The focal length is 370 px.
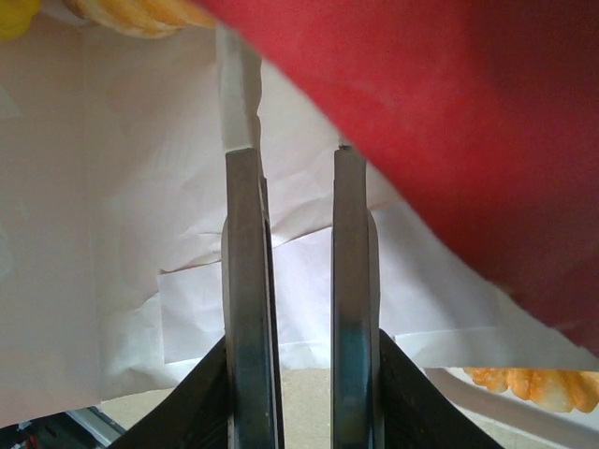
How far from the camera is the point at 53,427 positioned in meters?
0.339

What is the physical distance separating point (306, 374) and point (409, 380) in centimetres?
18.7

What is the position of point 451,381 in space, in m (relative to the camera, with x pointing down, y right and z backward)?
(0.088, 0.084, -0.201)

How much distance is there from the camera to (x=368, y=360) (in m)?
0.076

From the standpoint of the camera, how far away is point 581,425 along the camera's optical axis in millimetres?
184

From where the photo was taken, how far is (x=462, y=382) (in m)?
0.200

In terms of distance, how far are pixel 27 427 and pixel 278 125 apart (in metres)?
0.379

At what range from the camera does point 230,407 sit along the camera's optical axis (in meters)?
0.074

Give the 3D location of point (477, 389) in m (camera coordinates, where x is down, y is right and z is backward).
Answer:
(0.091, 0.097, -0.198)

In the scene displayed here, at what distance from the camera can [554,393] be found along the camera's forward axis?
0.163 metres

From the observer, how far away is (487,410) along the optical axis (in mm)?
195

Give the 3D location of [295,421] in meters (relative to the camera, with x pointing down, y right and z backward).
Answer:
(0.136, -0.003, -0.250)

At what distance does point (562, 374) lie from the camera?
162mm

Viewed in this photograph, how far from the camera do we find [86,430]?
0.332 m

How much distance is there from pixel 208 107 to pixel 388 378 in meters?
0.163

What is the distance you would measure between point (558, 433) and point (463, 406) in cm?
4.6
